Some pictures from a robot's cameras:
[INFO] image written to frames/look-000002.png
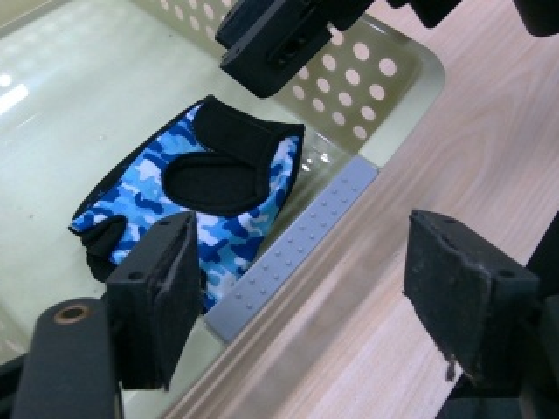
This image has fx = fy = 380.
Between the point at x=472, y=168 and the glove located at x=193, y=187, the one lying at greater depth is the point at x=472, y=168.
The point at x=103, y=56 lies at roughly 10.1 inches from the camera.
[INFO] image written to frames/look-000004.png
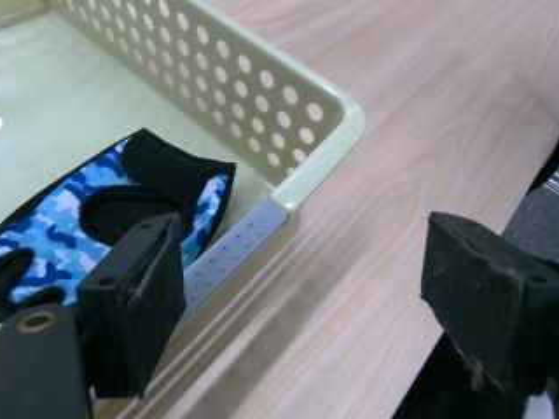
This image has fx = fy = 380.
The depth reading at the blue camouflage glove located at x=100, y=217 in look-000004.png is 7.3 inches.
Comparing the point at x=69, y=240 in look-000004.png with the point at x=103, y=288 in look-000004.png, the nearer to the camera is the point at x=103, y=288 in look-000004.png.
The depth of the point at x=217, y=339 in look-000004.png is 7.2 inches.
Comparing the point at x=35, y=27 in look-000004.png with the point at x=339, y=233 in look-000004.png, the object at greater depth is the point at x=35, y=27 in look-000004.png.
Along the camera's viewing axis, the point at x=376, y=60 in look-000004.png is 13.0 inches out.
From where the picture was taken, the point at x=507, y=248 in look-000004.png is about 3.0 inches away.
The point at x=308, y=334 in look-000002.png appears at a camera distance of 7.3 inches.
